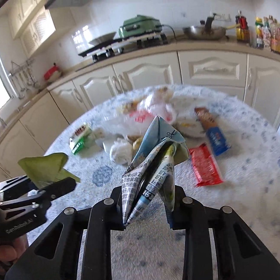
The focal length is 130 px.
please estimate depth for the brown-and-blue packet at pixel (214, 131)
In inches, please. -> approximately 7.2 in
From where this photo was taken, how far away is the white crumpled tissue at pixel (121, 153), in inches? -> approximately 7.5 in
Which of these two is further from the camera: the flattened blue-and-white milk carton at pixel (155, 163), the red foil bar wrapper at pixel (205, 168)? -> the red foil bar wrapper
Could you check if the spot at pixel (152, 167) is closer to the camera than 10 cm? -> yes
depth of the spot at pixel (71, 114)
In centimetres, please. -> approximately 119.1 cm
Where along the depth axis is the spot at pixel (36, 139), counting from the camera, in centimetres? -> approximately 94.6 cm
